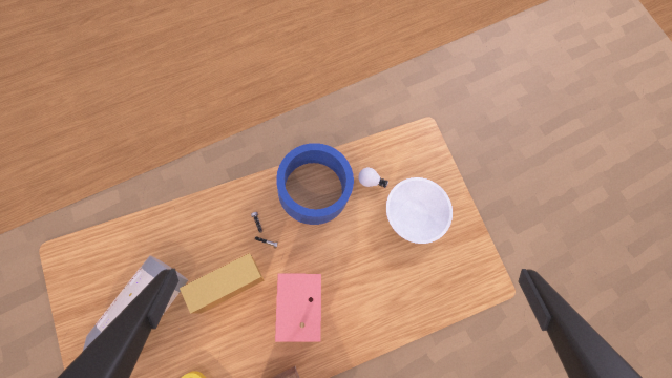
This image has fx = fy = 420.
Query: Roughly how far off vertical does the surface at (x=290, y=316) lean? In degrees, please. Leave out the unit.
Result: 90
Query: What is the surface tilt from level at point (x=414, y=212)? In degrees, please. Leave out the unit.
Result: 0
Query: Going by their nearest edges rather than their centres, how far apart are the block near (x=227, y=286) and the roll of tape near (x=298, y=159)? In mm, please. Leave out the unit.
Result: 71
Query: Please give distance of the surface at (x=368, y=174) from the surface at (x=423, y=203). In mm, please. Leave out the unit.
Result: 87
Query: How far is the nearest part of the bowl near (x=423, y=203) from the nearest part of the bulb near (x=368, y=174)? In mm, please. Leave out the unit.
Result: 11
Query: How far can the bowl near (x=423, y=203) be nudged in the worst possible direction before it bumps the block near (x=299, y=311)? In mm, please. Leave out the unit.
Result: 110
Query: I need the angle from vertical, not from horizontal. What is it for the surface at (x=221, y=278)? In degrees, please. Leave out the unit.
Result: 90
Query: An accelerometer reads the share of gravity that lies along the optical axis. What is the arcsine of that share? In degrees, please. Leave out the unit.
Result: 73
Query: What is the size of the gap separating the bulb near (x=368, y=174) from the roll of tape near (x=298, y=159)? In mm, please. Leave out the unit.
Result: 13
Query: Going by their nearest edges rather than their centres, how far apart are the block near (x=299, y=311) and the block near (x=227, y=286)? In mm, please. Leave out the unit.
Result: 19
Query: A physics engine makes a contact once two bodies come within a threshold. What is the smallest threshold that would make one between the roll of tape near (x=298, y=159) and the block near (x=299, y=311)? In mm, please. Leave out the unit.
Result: 69
